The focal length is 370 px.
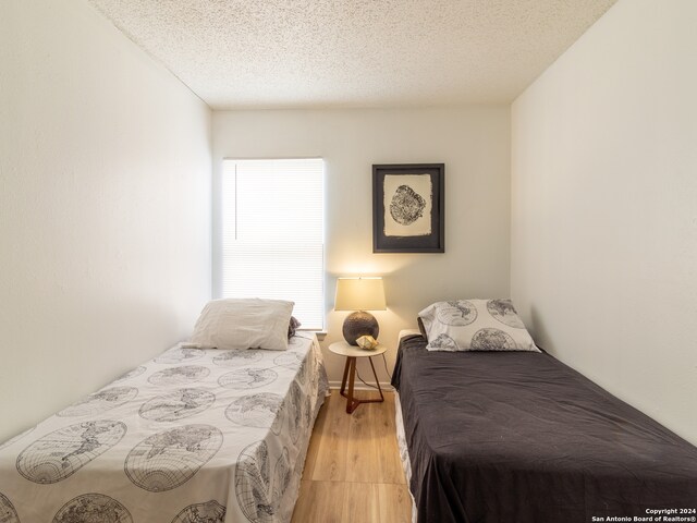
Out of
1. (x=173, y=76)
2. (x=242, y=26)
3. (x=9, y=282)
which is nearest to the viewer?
(x=9, y=282)

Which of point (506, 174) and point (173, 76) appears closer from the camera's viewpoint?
point (173, 76)

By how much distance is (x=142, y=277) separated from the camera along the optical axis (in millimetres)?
2252

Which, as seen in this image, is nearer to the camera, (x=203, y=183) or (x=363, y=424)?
(x=363, y=424)

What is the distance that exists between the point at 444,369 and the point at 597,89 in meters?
1.75

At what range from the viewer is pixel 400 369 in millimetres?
2648

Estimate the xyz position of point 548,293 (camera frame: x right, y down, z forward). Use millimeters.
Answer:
(1375, 221, 2545)

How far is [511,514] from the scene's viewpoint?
1.22 m

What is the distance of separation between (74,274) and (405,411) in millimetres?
1821

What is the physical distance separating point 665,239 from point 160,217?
9.01ft

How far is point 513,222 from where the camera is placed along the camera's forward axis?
3.12 meters

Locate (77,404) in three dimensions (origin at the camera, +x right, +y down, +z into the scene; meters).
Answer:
(-1.23, 0.65, 1.68)

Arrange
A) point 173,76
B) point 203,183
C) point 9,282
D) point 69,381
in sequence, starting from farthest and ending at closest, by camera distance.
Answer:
point 203,183
point 173,76
point 69,381
point 9,282

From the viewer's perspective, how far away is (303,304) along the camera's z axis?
3.29m

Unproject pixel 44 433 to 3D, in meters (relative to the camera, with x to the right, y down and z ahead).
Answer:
(-1.16, 0.65, 1.41)

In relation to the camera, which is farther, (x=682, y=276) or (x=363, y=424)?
(x=363, y=424)

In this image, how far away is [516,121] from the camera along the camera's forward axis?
3.05 metres

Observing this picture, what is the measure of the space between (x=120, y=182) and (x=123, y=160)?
13 cm

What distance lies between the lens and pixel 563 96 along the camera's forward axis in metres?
2.35

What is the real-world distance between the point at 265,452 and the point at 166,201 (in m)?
1.87

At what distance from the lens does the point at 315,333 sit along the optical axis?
3.07 meters

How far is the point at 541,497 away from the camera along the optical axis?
3.99 ft

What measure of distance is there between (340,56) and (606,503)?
2.52 meters
